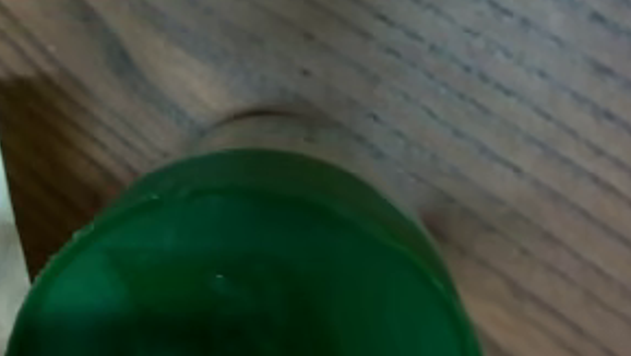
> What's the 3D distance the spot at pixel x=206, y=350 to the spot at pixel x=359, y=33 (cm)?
9.9 centimeters
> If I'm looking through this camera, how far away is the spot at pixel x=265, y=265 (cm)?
8.9 centimeters
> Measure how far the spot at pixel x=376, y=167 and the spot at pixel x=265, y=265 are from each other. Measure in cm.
8.9 centimeters
